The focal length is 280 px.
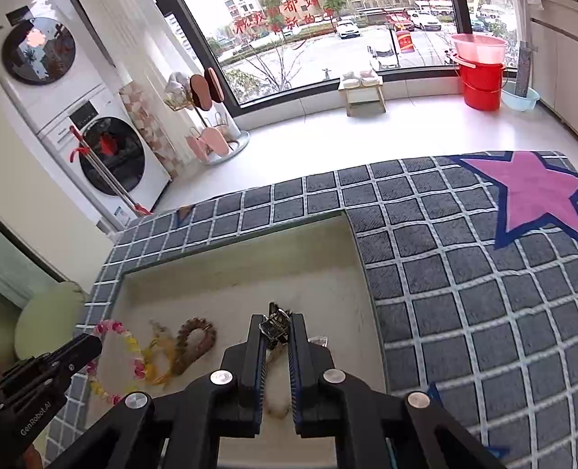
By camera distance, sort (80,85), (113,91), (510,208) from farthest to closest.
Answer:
(113,91) > (80,85) > (510,208)

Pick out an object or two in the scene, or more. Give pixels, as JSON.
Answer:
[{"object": "small silver metal clip", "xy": [274, 323]}, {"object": "yellow bracelet", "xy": [160, 352]}, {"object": "brown beaded bracelet", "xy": [194, 336]}]

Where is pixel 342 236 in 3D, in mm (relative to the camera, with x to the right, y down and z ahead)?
(50, 1, 256)

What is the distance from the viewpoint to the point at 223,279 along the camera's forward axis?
0.286 metres

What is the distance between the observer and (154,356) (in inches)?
9.51

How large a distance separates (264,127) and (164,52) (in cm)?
91.4

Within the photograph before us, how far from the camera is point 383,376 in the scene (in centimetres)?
15.2

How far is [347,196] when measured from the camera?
0.315 meters

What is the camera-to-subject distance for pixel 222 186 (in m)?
1.529

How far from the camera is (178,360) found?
0.739 ft

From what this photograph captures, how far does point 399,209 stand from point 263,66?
1.805 metres

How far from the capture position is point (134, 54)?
1341 millimetres

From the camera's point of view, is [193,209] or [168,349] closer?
[168,349]

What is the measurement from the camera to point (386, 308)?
0.213 metres

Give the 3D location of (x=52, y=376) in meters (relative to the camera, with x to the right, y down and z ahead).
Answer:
(-0.164, 0.096, 0.120)

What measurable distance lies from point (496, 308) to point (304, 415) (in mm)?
197

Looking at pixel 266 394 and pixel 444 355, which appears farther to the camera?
pixel 266 394

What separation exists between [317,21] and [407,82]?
2.270 feet
